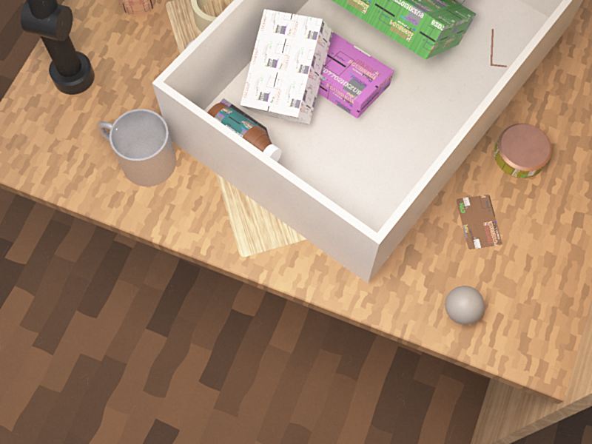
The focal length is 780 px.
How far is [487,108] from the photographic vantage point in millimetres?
1117

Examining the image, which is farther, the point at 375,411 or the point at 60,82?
the point at 375,411

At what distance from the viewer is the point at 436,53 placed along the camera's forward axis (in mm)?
1246

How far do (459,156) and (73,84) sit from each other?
63.0 cm

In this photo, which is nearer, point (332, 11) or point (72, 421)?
point (332, 11)

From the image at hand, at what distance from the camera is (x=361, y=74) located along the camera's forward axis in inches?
50.05

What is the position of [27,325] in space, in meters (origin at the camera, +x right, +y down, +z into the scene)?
(-0.629, 0.242, 1.841)

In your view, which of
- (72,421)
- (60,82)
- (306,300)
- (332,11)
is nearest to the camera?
(306,300)

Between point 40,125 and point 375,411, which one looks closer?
point 40,125

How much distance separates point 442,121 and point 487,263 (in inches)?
9.91

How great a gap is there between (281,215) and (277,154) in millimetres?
106

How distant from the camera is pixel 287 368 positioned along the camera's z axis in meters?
1.805

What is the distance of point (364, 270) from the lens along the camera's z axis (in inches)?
45.34

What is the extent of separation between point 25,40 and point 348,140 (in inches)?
49.14

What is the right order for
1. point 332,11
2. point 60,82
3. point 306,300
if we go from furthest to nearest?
1. point 332,11
2. point 60,82
3. point 306,300

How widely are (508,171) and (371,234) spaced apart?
332mm

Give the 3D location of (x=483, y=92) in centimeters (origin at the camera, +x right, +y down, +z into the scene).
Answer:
(31.4, -21.6, 131.4)

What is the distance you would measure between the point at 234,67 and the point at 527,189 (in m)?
0.516

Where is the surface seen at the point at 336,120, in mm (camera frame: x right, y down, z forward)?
(66, -168, 1293)

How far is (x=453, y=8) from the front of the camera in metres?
1.282

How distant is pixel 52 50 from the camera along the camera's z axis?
47.89 inches

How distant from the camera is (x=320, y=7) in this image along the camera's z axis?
137.9 cm

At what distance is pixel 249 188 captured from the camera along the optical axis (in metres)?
1.207
